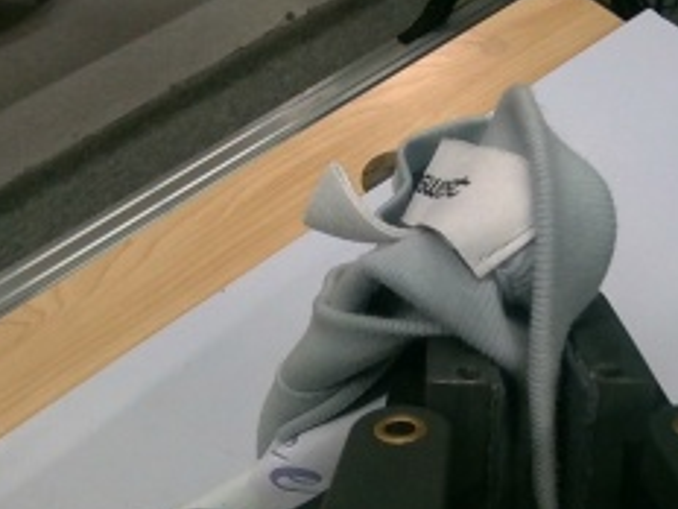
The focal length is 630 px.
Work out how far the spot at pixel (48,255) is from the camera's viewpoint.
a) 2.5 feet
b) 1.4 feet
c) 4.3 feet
c) 4.3 feet
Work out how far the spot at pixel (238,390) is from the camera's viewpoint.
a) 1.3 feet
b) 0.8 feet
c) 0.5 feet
a) 1.3 feet
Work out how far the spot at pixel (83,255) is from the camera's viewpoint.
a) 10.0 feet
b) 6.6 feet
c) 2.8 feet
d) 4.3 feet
d) 4.3 feet
